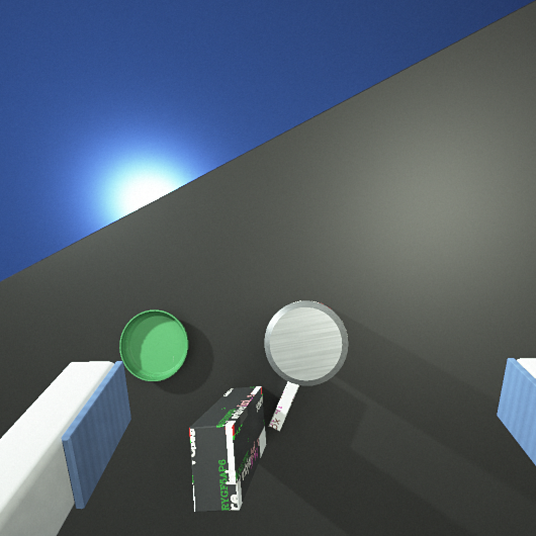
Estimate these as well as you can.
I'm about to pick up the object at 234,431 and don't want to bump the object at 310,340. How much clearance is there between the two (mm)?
46
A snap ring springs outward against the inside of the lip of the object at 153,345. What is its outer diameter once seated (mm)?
64
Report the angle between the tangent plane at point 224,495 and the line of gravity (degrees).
90
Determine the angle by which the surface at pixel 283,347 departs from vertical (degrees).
90
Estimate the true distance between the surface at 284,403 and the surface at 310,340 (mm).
122
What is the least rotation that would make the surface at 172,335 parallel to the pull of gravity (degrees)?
90
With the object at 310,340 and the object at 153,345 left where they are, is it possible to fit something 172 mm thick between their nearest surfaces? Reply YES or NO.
NO
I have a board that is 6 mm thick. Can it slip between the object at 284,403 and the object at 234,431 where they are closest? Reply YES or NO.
YES
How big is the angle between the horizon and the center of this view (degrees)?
81
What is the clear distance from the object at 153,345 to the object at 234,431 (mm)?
50
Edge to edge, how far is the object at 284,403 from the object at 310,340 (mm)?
7
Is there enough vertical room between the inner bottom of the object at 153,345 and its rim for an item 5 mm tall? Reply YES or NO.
YES
